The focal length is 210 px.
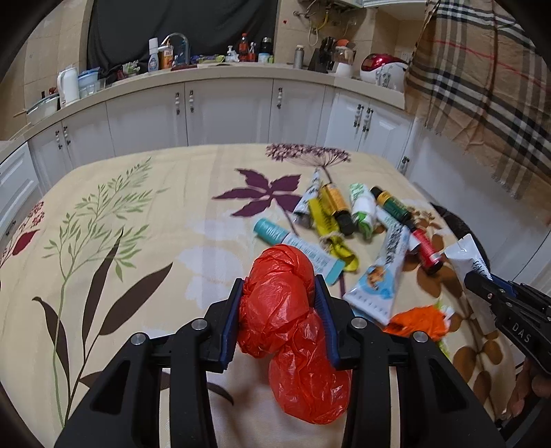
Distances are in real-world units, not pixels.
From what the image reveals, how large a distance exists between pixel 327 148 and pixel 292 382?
417mm

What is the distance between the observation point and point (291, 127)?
108.0cm

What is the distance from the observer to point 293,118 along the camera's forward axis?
1.04 meters

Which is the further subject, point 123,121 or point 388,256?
point 123,121

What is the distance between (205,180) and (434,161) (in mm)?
685

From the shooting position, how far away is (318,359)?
0.244 ft

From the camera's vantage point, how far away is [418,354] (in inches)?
2.05

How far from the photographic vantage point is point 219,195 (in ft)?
0.83

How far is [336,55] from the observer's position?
38.65 inches

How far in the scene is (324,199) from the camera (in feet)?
0.70

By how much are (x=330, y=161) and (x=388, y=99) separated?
56.3cm

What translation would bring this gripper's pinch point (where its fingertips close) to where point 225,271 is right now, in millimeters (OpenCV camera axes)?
(-46, -1, 45)

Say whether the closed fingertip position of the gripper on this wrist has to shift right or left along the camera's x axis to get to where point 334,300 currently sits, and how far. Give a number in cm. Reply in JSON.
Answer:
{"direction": "right", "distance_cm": 2.6}

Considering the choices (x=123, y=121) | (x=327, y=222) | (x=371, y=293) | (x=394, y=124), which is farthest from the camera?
(x=123, y=121)

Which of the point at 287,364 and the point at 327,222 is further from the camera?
the point at 327,222

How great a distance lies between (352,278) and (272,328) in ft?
0.40

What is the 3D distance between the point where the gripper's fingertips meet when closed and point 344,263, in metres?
0.08

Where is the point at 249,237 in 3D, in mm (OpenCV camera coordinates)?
(-29, 6, 206)

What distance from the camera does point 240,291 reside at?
103 millimetres

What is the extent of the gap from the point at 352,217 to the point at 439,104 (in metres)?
0.56

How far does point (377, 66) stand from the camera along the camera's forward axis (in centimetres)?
78.1

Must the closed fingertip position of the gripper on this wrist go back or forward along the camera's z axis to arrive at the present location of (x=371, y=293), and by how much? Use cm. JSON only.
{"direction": "forward", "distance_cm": 2.3}

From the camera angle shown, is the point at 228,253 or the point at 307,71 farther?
the point at 307,71

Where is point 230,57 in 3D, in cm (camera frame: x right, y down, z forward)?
(-34.2, -124.6, 110.4)

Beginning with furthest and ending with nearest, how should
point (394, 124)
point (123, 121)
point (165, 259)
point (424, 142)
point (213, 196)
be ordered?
point (123, 121)
point (394, 124)
point (424, 142)
point (213, 196)
point (165, 259)

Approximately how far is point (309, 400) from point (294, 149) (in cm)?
38.9

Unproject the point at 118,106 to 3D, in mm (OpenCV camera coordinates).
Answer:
(-793, -618, 679)
